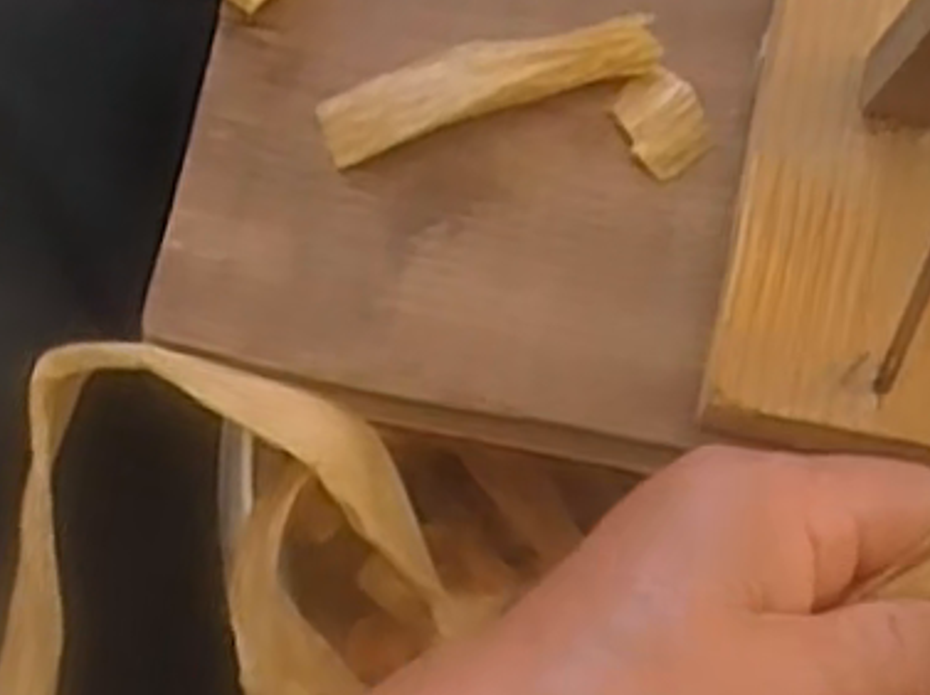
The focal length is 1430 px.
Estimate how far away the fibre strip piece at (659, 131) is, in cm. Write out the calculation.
Edge pixels: (639, 75), (687, 170)
Actual span ~ 2.8 cm
Apparent span = sqrt((687 - 639)**2 + (170 - 75)**2) = 106 px
Depth = focal length * actual span / apparent span = 1430 * 2.8 / 106 = 37.8 cm
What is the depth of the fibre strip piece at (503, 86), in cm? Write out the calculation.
Edge pixels: (321, 133), (652, 28)
Actual span ~ 9.1 cm
Apparent span = sqrt((652 - 321)**2 + (133 - 28)**2) = 347 px
Depth = focal length * actual span / apparent span = 1430 * 9.1 / 347 = 37.5 cm
